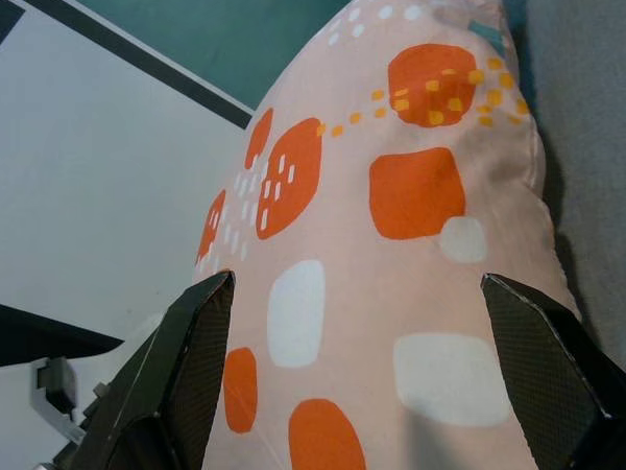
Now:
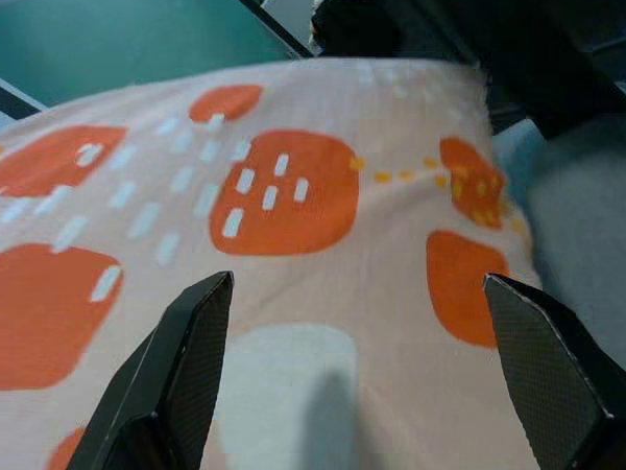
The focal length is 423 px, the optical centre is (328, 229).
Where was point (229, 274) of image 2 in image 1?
on the gripper
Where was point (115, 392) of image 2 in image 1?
on the gripper
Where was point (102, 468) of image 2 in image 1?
on the gripper
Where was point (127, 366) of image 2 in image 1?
on the gripper
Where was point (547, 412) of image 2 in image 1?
on the gripper
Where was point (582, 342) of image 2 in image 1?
on the gripper
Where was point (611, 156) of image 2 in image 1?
out of view
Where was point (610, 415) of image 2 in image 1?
on the gripper
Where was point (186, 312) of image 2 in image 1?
on the gripper
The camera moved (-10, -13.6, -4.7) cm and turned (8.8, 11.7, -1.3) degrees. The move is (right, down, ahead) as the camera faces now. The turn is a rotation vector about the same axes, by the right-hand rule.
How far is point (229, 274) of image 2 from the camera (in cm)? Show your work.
Same point in image 1: it moves with the camera, so can't triangulate
Depth by eye ≈ 11.0 cm
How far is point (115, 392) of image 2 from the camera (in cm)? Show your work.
Same point in image 1: it moves with the camera, so can't triangulate
Depth by eye ≈ 7.0 cm
